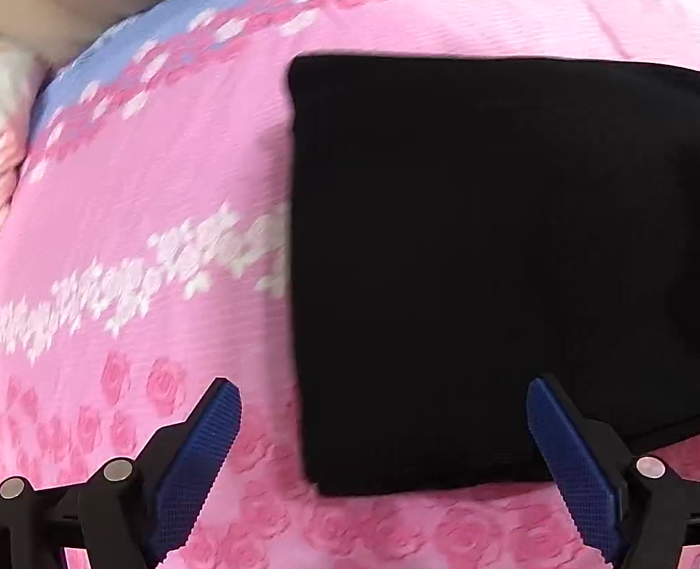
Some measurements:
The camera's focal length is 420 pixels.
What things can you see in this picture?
I can see a folded black cloth, a pink flowered bed cover and two gripper fingers with blue pads.
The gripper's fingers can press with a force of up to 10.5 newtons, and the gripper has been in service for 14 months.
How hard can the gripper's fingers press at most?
The fingers can press with a force of up to 10.5 newtons.
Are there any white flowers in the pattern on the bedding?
Yes, there are.
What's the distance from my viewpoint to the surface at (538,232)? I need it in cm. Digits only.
19.7
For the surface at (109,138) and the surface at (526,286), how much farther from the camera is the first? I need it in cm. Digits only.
19.6
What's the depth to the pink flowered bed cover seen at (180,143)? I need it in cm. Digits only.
33.2
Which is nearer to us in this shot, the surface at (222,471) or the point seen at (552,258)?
point seen at (552,258)
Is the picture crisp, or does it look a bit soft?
It looks a bit soft, with the fine detail of the fabrics slightly blurred.
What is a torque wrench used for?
A torque wrench is used to tighten a bolt or nut to a specific torque.
